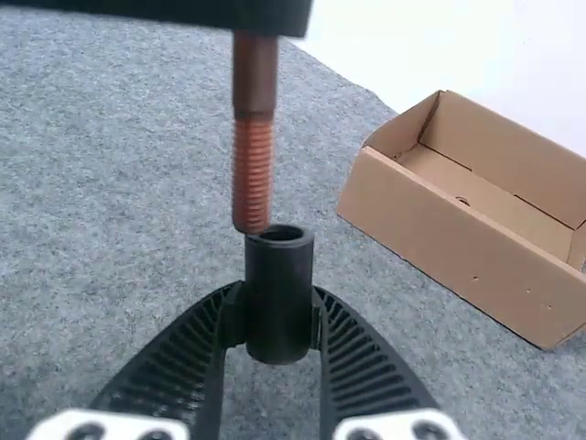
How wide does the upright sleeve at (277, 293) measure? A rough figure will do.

It measures about 2 centimeters.

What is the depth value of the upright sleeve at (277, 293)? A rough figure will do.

Maybe 12 centimeters.

